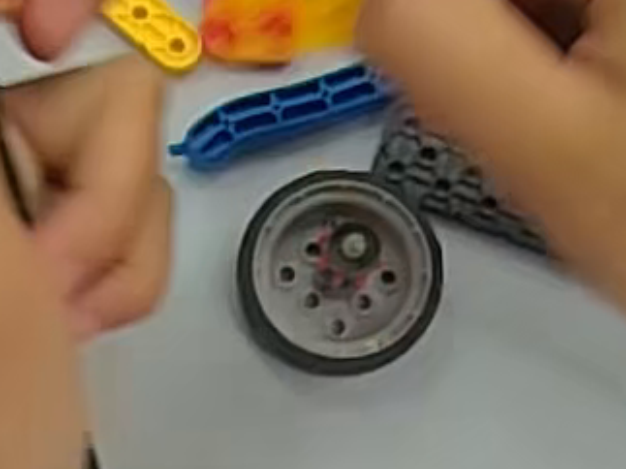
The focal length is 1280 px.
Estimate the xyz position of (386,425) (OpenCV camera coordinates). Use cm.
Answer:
(1.9, 4.9, 32.3)

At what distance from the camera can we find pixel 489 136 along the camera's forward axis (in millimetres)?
195

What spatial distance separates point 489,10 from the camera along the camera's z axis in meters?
0.197

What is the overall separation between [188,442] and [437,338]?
0.068 metres

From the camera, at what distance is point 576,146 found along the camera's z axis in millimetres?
192

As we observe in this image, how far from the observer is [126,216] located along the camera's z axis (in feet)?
0.737

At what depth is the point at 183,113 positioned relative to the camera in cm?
32.5

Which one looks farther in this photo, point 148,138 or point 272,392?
point 272,392

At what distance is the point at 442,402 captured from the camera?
1.063 feet

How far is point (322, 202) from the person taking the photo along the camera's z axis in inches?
12.29

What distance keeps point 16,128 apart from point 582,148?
0.099 m

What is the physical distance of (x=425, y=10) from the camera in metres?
0.195

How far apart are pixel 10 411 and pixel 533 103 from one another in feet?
0.291

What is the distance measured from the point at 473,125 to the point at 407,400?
14.1cm

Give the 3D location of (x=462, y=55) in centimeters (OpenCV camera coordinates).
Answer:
(2.3, -2.7, 19.3)

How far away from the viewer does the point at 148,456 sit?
31.4cm

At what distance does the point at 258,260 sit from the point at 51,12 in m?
0.109

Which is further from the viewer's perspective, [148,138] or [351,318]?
[351,318]

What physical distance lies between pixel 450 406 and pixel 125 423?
0.269 feet

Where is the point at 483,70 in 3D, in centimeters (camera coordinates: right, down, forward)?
(2.6, -2.5, 19.3)
